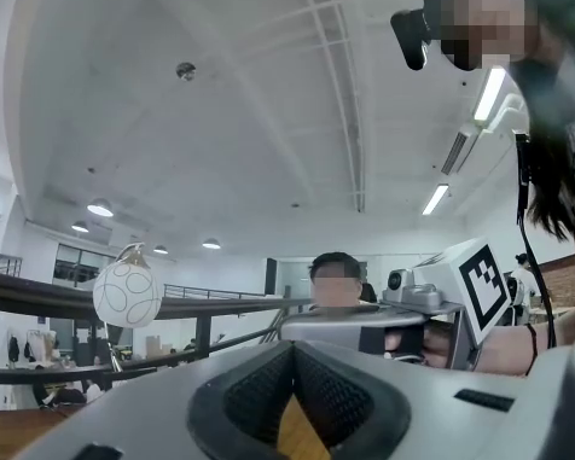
**Camera distance of point 373,137, in centimeters?**
236

**Camera distance of point 379,205, in centimeters?**
404

**Camera distance of point 311,219, in centimeters?**
471

**Camera distance of point 183,191, in centimeters?**
393

**Camera distance of point 198,240, in centimeters?**
555

